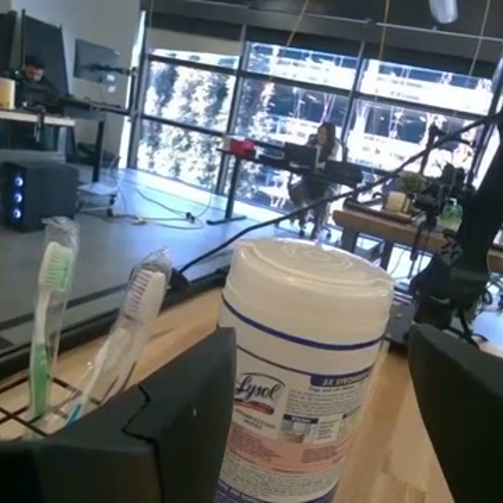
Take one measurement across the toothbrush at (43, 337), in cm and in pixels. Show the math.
Physical size ≈ 10.8 cm
Endpoints: (30, 412), (61, 244)
Size in pixels = √((61 − 30)² + (412 − 244)²) = 171 px
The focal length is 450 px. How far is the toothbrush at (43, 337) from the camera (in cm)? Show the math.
Depth = focal length × physical size / size in pixels = 450 × 10.8 / 171 = 28.4 cm
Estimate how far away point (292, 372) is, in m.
0.255
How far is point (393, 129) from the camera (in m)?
4.639
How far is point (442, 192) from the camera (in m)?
1.948
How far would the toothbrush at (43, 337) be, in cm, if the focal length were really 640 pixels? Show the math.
Depth = focal length × physical size / size in pixels = 640 × 10.8 / 171 = 40.4 cm
